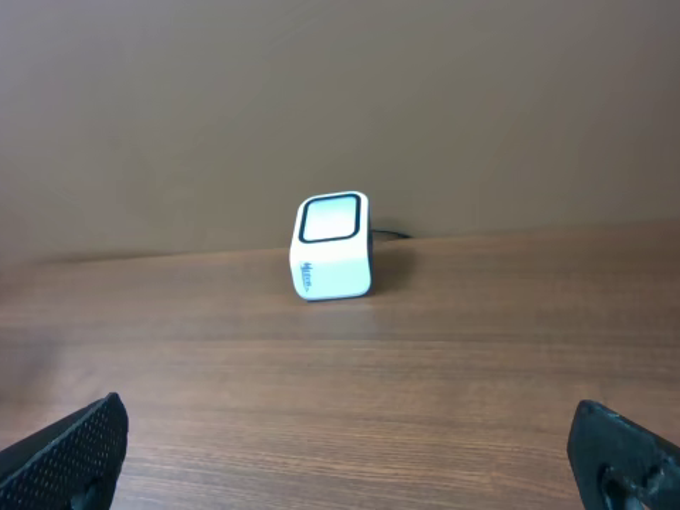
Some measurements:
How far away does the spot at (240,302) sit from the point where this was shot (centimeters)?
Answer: 56.0 cm
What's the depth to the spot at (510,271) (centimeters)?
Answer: 50.5 cm
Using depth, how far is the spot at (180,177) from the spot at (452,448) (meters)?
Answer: 0.549 m
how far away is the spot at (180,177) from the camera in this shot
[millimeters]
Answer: 688 mm
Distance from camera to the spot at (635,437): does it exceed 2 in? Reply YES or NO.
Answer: YES
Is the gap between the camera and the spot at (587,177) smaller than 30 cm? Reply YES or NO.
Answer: NO
